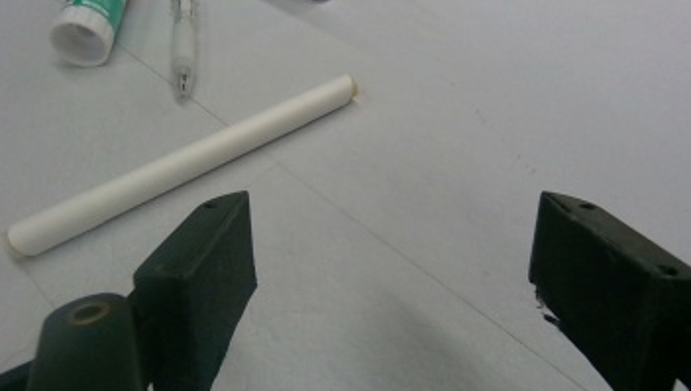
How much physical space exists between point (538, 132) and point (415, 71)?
2.72 inches

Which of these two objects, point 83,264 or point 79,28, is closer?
point 83,264

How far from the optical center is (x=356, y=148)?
18.7 centimetres

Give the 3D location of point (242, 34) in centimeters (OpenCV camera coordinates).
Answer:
(-5.8, -9.0, 24.0)

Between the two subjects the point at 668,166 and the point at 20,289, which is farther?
the point at 668,166

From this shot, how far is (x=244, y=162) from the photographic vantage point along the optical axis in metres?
0.180

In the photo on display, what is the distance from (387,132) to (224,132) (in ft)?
0.233

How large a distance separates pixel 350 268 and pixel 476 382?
0.178 ft

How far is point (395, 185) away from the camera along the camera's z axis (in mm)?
175

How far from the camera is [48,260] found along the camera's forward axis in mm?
151

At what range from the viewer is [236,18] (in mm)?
250

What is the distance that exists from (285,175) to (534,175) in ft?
0.346

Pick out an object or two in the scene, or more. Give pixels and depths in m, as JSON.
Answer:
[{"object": "tube", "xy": [183, 162], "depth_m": 0.166}]

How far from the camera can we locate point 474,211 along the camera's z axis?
16.8 cm

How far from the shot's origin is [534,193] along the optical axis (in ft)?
0.570

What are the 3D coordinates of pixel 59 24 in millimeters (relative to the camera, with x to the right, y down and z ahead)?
(-132, -79, 199)

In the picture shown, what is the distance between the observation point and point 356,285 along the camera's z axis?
0.147 m

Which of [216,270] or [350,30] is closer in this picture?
[216,270]
